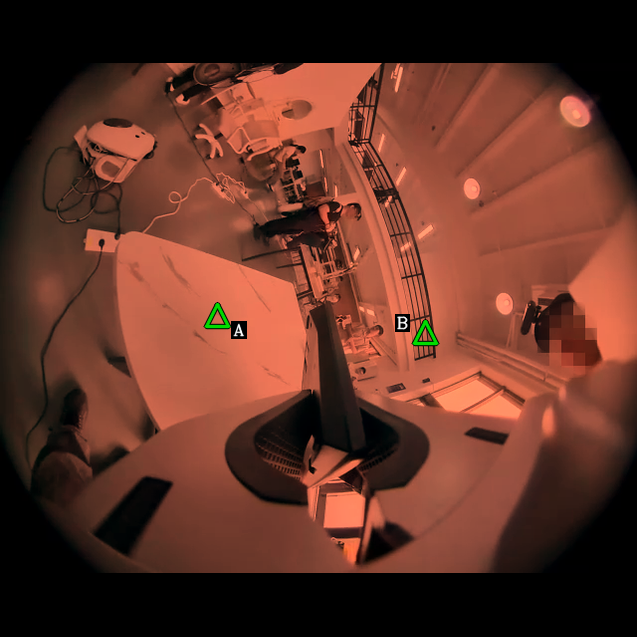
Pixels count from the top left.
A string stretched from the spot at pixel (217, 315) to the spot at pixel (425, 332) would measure 5.10 m.
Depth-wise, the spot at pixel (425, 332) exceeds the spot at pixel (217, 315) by 3.80 m.
